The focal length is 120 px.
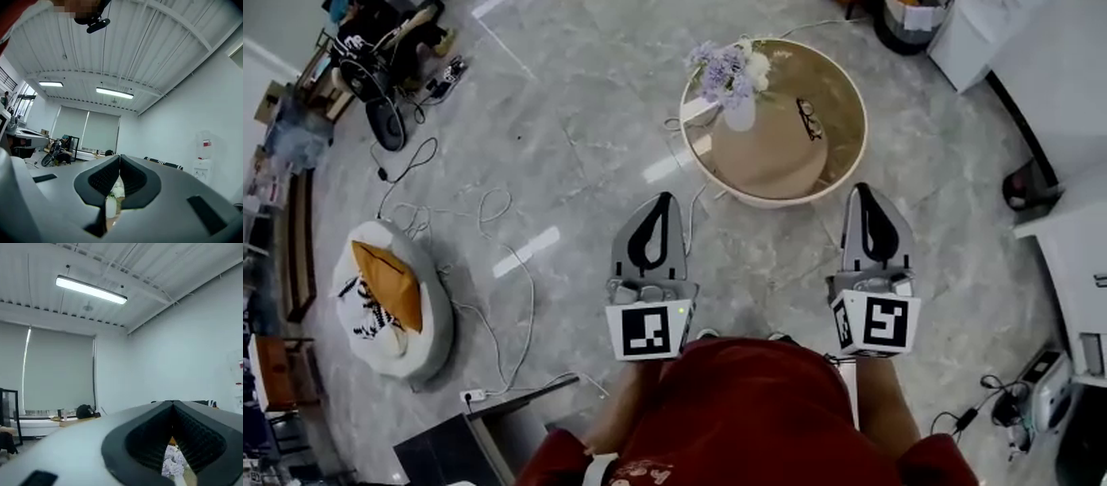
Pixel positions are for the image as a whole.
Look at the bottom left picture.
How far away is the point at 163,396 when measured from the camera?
2.731m

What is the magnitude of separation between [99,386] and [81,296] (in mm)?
2290

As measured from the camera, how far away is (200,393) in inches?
73.74

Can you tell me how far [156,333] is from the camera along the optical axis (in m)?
2.824

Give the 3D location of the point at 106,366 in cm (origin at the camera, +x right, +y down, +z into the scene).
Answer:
(-42.1, 5.9, 365.5)

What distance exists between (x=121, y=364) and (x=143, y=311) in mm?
1660

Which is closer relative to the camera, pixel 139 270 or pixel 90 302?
pixel 139 270

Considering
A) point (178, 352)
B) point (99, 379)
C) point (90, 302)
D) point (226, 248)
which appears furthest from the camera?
point (99, 379)

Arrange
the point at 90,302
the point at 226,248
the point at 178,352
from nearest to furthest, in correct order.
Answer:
the point at 226,248
the point at 178,352
the point at 90,302

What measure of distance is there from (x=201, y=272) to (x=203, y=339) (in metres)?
1.308

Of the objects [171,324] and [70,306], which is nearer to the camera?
[171,324]

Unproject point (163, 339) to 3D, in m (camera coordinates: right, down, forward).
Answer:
(0.922, -0.551, 2.631)

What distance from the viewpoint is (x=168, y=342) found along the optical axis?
250.4cm

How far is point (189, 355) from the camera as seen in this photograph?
2.031 m

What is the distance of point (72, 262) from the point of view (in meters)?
1.430

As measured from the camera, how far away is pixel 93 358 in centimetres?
365.8

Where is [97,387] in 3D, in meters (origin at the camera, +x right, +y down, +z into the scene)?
(-0.648, 0.620, 3.530)

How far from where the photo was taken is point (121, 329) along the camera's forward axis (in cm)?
387.0

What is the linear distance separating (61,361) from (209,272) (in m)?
3.871

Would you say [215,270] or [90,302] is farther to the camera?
[90,302]

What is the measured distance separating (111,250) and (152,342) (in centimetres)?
217.4

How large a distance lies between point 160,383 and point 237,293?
2.431 m

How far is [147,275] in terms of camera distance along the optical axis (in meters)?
1.826
